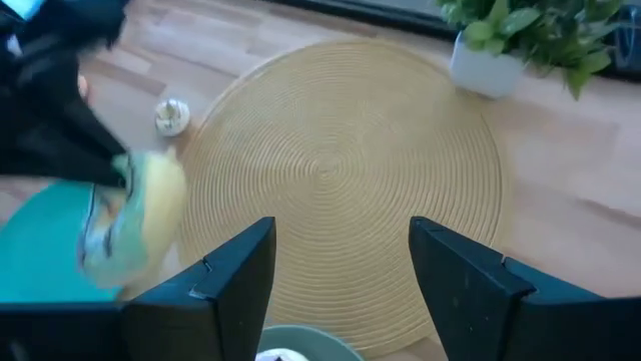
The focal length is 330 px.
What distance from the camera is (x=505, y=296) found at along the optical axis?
6.2cm

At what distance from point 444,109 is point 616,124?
0.517ft

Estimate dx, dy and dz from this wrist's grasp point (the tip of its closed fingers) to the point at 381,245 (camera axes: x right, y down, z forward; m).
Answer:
(0.049, 0.044, 0.205)

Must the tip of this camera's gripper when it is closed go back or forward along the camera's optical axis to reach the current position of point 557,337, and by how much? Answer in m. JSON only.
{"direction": "back", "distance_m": 0.058}

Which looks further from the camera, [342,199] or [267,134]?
[267,134]

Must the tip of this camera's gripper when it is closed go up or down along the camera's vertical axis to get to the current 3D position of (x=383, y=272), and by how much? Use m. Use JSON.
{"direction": "down", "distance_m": 0.067}

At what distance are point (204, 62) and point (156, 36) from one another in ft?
0.389

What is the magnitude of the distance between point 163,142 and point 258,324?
0.395 meters

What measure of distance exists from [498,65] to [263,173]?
0.841ft

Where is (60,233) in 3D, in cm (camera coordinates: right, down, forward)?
(-31.9, 6.5, 39.9)

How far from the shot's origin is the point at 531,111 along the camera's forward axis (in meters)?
0.333

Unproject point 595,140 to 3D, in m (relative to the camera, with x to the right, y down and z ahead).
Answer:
(0.264, -0.038, 0.309)

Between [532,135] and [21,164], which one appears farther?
[532,135]

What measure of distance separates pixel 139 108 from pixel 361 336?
41.0 cm

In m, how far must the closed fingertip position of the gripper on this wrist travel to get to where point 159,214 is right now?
0.126

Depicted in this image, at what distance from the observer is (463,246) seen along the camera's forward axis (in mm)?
82

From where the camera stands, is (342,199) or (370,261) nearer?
(370,261)

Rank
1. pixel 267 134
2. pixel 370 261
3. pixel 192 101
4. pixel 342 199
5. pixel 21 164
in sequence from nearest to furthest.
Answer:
1. pixel 21 164
2. pixel 370 261
3. pixel 342 199
4. pixel 267 134
5. pixel 192 101

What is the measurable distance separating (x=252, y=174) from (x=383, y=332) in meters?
0.211

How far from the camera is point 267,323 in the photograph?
12.20 inches

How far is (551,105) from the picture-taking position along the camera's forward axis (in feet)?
1.085

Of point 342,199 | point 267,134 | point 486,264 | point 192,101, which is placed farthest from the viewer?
point 192,101

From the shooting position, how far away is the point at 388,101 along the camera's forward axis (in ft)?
1.222

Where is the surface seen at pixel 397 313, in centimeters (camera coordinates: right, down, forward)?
(6.9, 11.8, 28.9)

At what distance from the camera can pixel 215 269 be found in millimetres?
69

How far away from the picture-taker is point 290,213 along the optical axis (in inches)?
13.66

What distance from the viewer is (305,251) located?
12.91 inches
